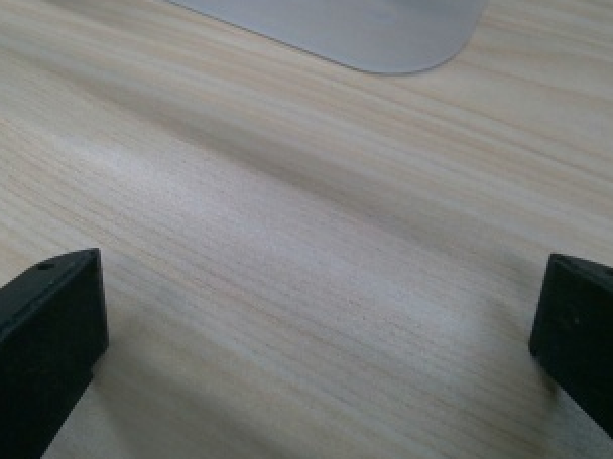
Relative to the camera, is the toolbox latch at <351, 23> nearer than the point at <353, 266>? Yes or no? No.
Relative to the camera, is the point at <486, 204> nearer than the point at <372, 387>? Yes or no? No.
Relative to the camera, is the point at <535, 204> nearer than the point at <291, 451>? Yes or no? No.
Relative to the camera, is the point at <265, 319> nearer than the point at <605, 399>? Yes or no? No.
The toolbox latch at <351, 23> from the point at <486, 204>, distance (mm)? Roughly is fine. 75
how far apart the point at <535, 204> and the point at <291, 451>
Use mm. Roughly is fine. 86
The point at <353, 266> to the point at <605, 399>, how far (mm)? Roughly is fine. 52
